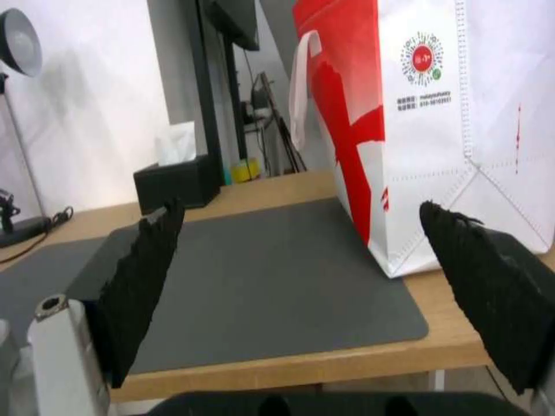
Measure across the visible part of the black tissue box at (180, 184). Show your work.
Physical span ≈ 22.8 cm
Edges: (137, 193), (218, 177)
Span in the image = √((218 - 137)² + (193 - 177)²) = 83 px
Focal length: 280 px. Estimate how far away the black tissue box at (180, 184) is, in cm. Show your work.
Depth = focal length · physical span / span in the image = 280 · 22.8 / 83 = 76.9 cm
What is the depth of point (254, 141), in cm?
208.8
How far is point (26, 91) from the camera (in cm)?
92.1
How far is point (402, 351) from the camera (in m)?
0.285
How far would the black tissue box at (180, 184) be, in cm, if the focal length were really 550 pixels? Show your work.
Depth = focal length · physical span / span in the image = 550 · 22.8 / 83 = 151.1 cm
